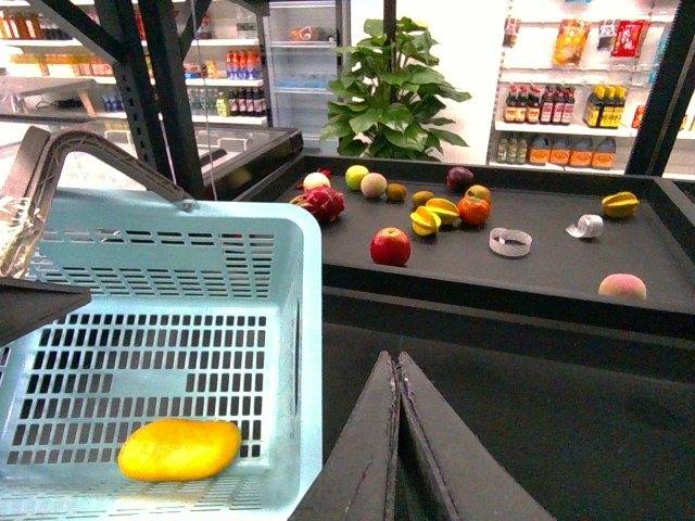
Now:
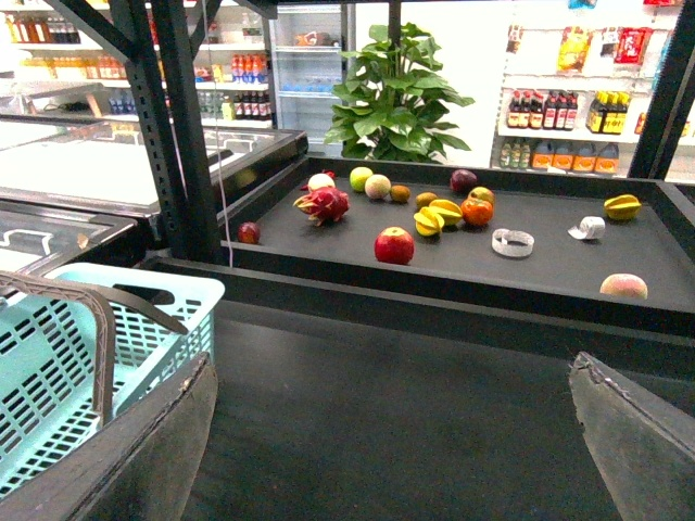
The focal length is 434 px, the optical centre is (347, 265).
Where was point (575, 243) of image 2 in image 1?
[572, 242]
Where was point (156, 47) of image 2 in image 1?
[144, 43]
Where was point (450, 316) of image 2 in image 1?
[447, 319]
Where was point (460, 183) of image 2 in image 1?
[457, 181]
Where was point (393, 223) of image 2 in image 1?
[389, 222]
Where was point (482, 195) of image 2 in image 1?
[479, 194]
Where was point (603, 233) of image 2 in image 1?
[601, 232]
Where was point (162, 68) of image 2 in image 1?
[150, 65]
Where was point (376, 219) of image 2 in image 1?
[372, 219]
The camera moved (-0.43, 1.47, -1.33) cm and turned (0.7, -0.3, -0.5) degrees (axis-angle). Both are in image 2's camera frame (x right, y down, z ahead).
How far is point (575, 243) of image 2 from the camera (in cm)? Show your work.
Match in image 1: (572, 242)
Lens distortion: small
With the camera's turn undone = (572, 242) rotated by (-0.7, 0.3, 0.5) degrees = (575, 249)
Disparity in y = 249 - 243 = 6 px, too small to triangulate
Depth ≈ 109.9 cm
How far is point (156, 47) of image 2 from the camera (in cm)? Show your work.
Match in image 1: (144, 43)
Lens distortion: small
With the camera's turn undone = (144, 43) rotated by (-0.7, 0.3, 0.5) degrees = (150, 48)
Disparity in x = 150 - 156 = -6 px, too small to triangulate
Depth ≈ 76.7 cm
